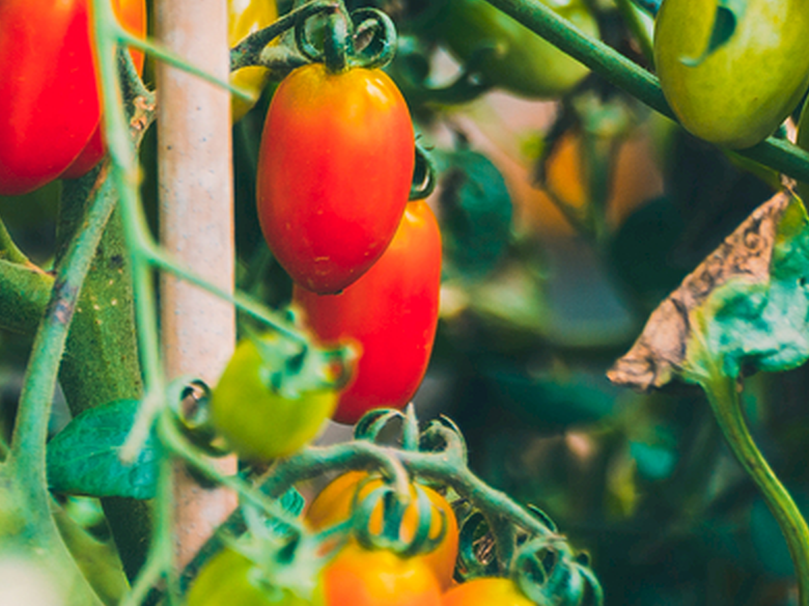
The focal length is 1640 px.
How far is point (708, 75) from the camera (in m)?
0.254
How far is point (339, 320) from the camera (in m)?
0.279
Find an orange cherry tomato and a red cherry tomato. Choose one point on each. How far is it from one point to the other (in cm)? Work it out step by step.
Orange cherry tomato: pixel (386, 316), depth ≈ 27.9 cm
Red cherry tomato: pixel (40, 69), depth ≈ 25.4 cm
Gap across the image ≈ 6.7 cm
Depth gap = 27.9 - 25.4 = 2.5 cm
Total distance = √(gap across the image² + depth gap²) = √(6.7² + 2.5²) = 7.2 cm
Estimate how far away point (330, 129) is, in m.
0.256
